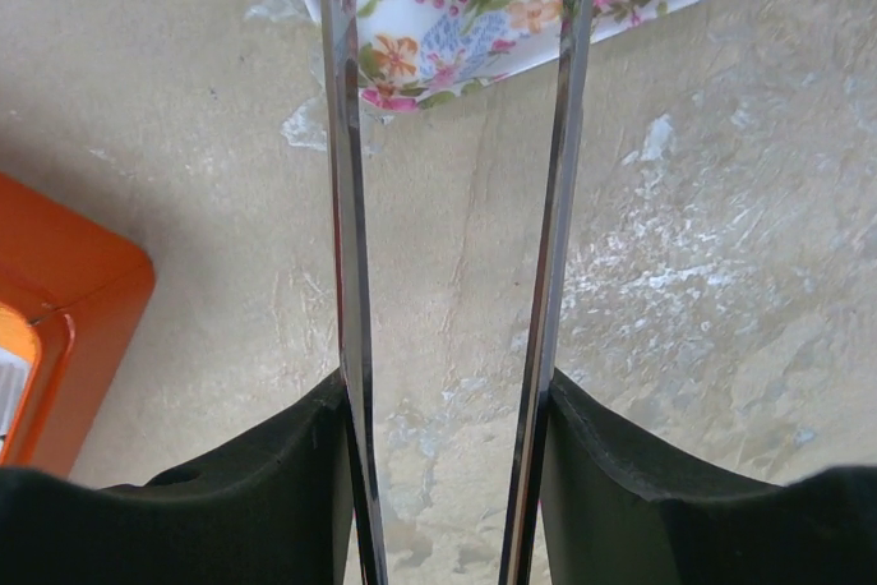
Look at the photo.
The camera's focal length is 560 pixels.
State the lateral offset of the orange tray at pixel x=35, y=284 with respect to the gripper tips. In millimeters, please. left by 116 millimeters
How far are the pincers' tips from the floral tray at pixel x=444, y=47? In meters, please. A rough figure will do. 0.10 meters
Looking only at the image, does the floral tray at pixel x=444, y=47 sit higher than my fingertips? yes
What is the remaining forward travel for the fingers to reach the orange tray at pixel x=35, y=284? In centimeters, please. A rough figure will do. 2 centimeters
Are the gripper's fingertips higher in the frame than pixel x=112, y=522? yes
